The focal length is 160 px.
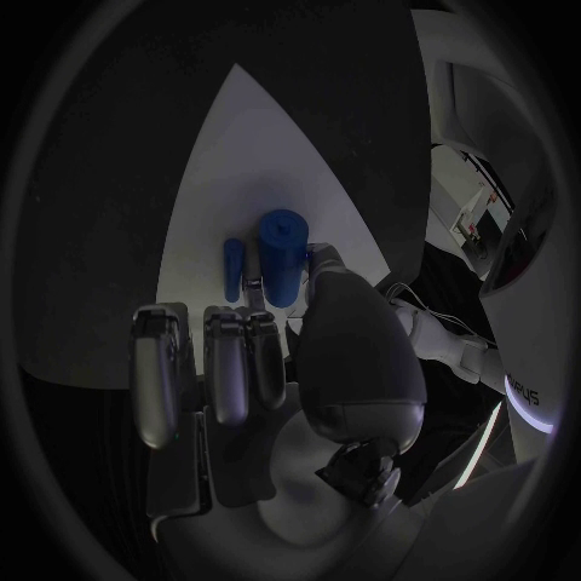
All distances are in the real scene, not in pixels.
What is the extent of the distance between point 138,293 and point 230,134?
0.124 m

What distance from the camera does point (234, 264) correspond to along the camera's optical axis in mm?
113

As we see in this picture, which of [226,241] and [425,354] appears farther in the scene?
[425,354]

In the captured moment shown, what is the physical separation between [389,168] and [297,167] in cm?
10.4

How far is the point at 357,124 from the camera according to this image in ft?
0.278

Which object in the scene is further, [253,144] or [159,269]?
[159,269]

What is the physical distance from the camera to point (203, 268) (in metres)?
0.120

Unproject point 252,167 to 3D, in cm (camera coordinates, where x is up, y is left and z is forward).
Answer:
(5.6, 2.0, 8.3)

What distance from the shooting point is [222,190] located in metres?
0.086

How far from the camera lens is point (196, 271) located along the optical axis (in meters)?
0.119

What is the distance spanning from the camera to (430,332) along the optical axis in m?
0.336

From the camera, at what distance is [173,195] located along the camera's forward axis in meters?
0.074

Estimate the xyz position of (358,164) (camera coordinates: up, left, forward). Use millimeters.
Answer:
(81, -58, 109)

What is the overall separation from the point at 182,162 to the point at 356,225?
6.40 inches

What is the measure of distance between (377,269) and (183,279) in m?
0.311

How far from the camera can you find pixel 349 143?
9.4 centimetres

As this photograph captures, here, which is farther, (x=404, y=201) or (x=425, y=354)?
(x=425, y=354)

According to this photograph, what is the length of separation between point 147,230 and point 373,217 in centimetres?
21.2

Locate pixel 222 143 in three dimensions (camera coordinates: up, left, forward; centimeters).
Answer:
(6.0, 3.3, 6.7)

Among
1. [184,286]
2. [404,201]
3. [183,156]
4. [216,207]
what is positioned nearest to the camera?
[183,156]

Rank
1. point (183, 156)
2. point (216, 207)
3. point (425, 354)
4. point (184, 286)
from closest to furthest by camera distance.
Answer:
point (183, 156) → point (216, 207) → point (184, 286) → point (425, 354)

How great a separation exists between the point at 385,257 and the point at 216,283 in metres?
0.280

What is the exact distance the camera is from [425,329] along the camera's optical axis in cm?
33.8
